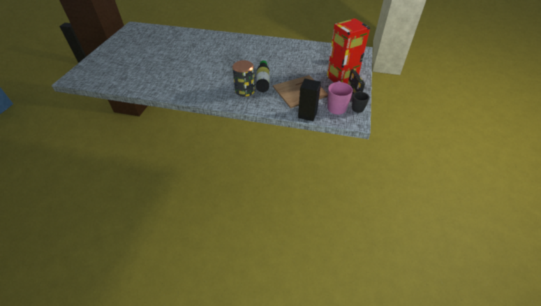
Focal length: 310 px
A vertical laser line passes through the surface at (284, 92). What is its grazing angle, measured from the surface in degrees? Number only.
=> 90
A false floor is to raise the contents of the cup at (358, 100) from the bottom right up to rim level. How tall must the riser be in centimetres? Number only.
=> 5.0
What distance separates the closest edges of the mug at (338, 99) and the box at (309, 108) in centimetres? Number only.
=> 3.4
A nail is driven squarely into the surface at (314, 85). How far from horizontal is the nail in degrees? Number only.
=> 90
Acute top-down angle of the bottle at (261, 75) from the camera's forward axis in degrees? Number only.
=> 1
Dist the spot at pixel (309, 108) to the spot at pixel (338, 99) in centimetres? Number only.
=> 9.9
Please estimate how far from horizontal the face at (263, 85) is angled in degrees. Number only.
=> 89
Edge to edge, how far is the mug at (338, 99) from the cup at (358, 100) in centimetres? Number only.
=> 0.8
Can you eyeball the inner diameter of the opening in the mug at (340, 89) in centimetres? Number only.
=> 7.5
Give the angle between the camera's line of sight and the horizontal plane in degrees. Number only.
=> 47
